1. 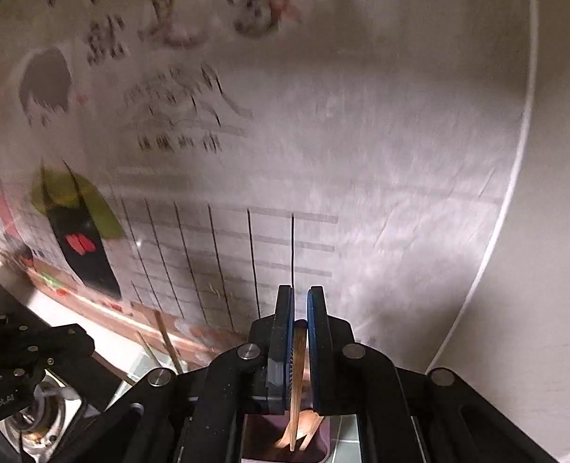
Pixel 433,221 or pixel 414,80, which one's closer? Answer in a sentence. Between pixel 414,80 and pixel 433,221, the one more in the foreground is pixel 414,80.
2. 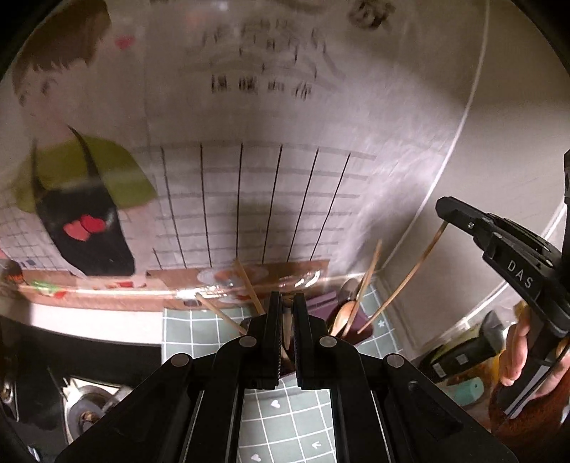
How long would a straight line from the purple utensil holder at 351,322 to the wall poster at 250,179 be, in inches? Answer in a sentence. The purple utensil holder at 351,322 and the wall poster at 250,179 are 10.1 in apart.
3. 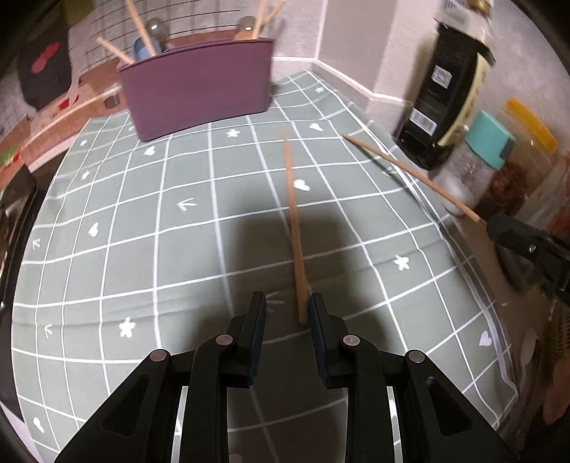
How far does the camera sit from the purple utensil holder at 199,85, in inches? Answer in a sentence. The depth of the purple utensil holder at 199,85 is 7.4 in.
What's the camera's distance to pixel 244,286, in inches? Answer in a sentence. The distance between the lens and pixel 244,286 is 5.2 in.
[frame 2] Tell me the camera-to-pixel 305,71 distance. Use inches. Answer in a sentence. The depth of pixel 305,71 is 6.1 in.
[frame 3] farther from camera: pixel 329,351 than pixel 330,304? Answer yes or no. No
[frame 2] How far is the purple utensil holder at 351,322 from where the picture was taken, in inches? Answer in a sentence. In camera coordinates, the purple utensil holder at 351,322 has a depth of 12.4 in.
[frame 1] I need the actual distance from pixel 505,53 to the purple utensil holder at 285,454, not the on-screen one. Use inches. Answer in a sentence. The estimated distance from the purple utensil holder at 285,454 to pixel 505,53 is 16.7 in.
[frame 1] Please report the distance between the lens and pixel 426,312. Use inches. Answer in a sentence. Relative to the camera, pixel 426,312 sits at a depth of 10.6 in.
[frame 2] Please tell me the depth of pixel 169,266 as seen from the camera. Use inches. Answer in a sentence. Seen from the camera, pixel 169,266 lies at a depth of 11.7 in.
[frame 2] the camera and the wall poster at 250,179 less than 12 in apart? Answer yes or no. Yes
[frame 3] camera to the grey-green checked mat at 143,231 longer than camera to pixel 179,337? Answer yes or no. Yes
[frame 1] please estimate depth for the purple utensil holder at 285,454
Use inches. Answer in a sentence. The camera is separated from the purple utensil holder at 285,454 by 10.0 in.
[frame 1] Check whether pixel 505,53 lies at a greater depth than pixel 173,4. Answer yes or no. No
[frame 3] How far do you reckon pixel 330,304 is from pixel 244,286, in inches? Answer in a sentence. The distance from pixel 330,304 to pixel 244,286 is 2.1 in.
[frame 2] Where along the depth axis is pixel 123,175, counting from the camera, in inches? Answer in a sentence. The camera sees pixel 123,175 at a depth of 7.1 in.
